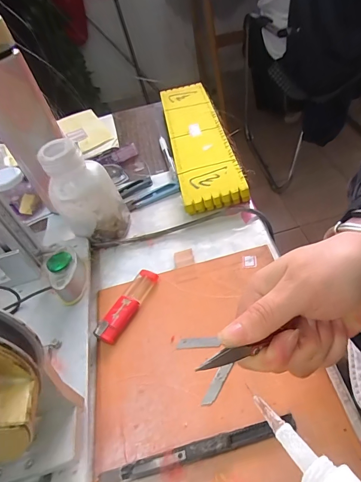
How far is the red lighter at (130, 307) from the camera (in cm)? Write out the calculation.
Opposite edges: (151, 271), (101, 340)
Physical span ≈ 8.4 cm
Span in pixels = √((151 − 101)² + (340 − 271)²) = 85 px
Focal length ≈ 340 px
Depth = focal length × physical span ÷ span in pixels = 340 × 8.4 ÷ 85 = 33.6 cm
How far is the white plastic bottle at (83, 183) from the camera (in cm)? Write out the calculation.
Opposite edges: (51, 141), (112, 240)
Physical span ≈ 13.1 cm
Span in pixels = √((112 − 51)² + (240 − 141)²) = 116 px
Depth = focal length × physical span ÷ span in pixels = 340 × 13.1 ÷ 116 = 38.4 cm
